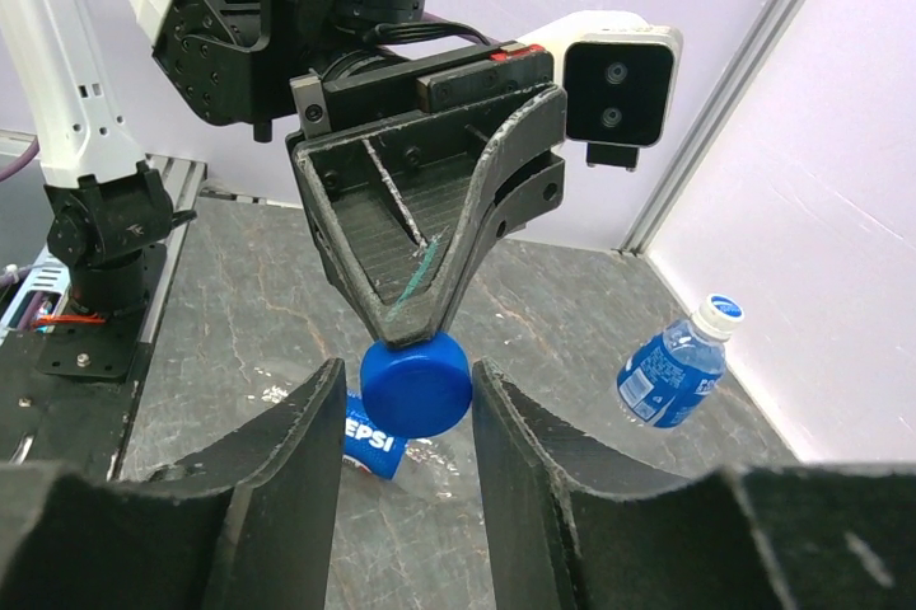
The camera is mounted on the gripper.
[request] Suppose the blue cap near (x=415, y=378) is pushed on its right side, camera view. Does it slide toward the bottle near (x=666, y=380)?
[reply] no
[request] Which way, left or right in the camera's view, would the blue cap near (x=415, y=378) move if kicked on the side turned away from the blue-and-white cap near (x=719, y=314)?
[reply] right
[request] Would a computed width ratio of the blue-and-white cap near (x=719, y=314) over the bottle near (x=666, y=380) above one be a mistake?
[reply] yes
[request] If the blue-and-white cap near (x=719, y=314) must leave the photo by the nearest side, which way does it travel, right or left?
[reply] right
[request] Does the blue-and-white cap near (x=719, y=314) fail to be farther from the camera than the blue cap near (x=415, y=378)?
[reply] no
